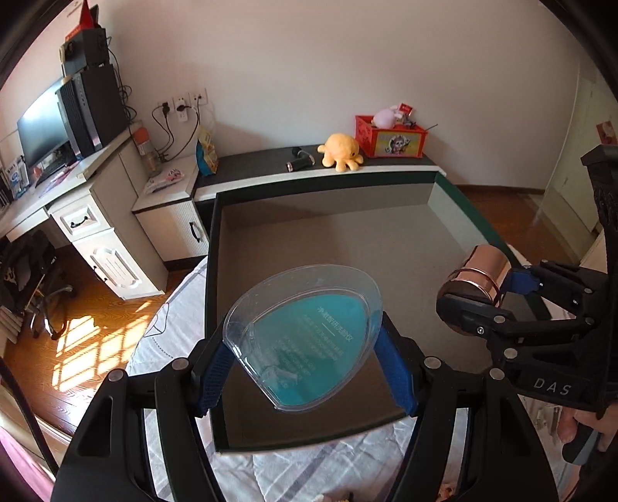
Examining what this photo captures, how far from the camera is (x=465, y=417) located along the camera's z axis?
0.431 feet

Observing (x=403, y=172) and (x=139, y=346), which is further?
(x=403, y=172)

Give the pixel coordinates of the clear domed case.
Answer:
(305, 333)

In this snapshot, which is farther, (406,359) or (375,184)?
(375,184)

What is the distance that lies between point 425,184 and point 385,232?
0.312 ft

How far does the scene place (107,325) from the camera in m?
0.907

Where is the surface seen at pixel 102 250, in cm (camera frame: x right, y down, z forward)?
(-85.4, -1.6, 73.7)

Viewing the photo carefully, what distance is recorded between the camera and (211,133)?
1.012 meters

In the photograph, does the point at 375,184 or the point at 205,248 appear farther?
the point at 205,248

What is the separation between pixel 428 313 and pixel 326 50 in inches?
45.93

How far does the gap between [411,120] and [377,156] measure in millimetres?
411

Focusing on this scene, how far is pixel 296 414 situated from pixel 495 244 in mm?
248

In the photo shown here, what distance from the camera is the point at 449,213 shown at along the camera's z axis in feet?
0.859

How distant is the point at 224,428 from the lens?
4.04 inches

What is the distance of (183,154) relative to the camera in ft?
3.381

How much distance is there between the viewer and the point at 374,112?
1.070 meters

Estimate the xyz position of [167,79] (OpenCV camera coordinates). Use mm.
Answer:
(-632, -808, 738)

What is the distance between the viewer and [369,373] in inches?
6.58
